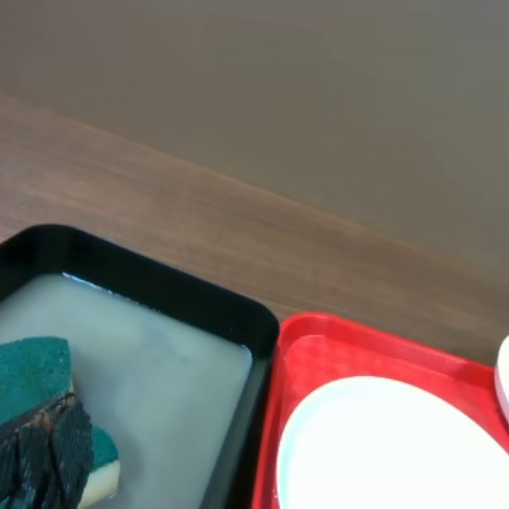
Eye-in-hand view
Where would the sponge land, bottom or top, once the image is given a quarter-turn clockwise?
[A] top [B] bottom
[A] top
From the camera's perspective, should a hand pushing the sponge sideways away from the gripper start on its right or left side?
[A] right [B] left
[A] right
